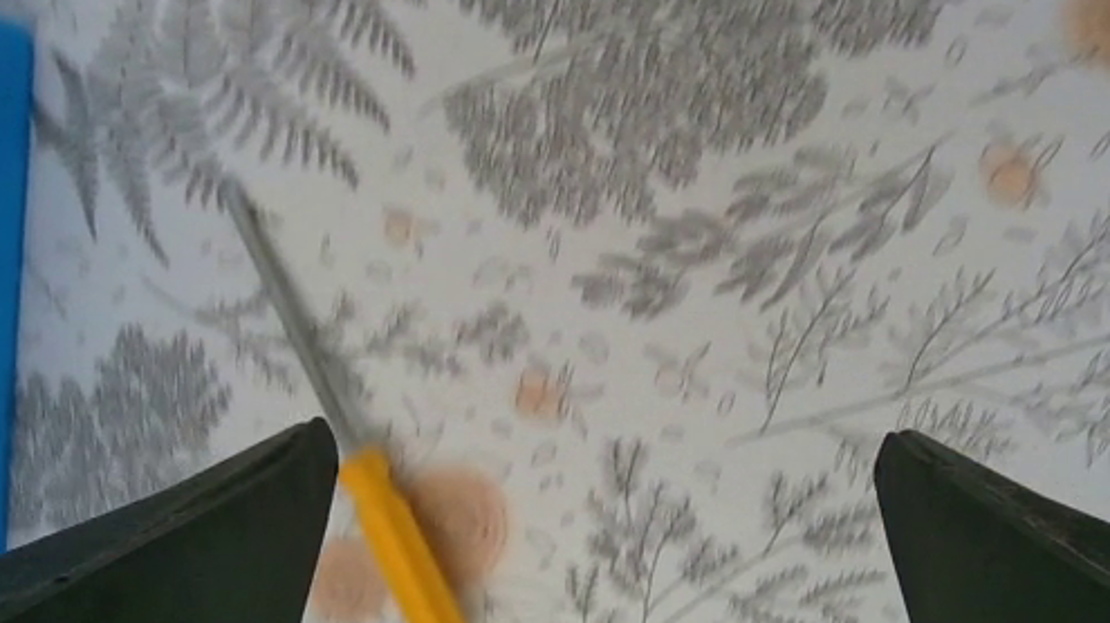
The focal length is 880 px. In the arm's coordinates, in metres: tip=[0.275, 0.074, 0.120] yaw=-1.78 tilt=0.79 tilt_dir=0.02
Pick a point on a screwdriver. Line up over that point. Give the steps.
Screwdriver: pixel (411, 568)
Spot straight below the gripper: (690, 362)
Gap right in the picture ≈ -0.080 m
Gap up in the picture ≈ -0.062 m
Picture right, in the arm's axes = (cos(yaw), sin(yaw)) = (cos(-1.78), sin(-1.78)) = (-0.208, -0.978)
Picture up, in the arm's axes = (-sin(yaw), cos(yaw)) = (0.978, -0.208)
Move = gap right * picture right + gap up * picture up = -0.080 * (-0.208, -0.978) + (-0.062) * (0.978, -0.208) = (-0.044, 0.091) m
Goal = tip + move = (0.275, 0.074) + (-0.044, 0.091) = (0.231, 0.165) m
Length of the move = sqrt((-0.044)^2 + 0.091^2) = 0.101 m
Lined up to begin with (within 0.02 m)? 0.101 >= 0.02, so no
